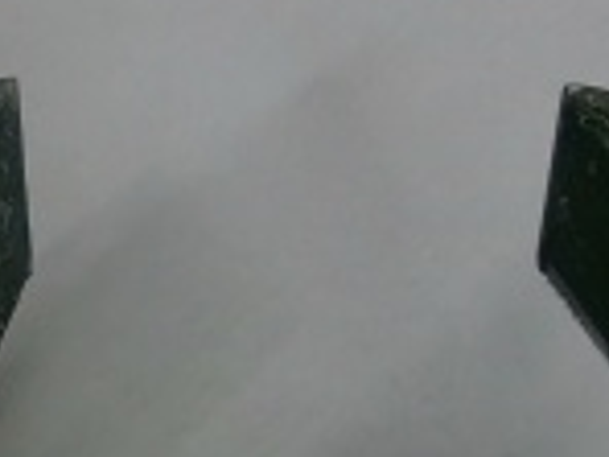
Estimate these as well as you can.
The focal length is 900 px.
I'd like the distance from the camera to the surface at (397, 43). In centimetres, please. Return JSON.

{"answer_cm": 15.1}

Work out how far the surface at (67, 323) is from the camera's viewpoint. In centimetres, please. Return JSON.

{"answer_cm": 12.4}

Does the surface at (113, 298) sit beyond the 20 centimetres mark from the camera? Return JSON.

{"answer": false}

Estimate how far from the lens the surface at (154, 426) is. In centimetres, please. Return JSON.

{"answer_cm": 12.3}

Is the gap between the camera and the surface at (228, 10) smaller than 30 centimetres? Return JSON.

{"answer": true}

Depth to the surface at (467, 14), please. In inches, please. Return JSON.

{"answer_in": 6.2}

